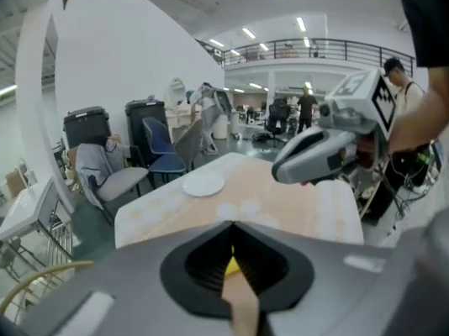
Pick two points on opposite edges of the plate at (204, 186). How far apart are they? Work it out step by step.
Physical size ~ 15.8 cm
Edge pixels: (182, 184), (224, 184)
Apparent size = 224 - 182 = 42 px
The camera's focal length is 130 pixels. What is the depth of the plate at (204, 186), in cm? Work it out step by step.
Depth = focal length * physical size / apparent size = 130 * 15.8 / 42 = 48.9 cm
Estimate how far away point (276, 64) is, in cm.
473.5
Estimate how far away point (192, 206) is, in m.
0.361
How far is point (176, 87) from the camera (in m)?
2.955
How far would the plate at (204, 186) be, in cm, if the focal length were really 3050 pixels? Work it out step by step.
Depth = focal length * physical size / apparent size = 3050 * 15.8 / 42 = 1147.4 cm
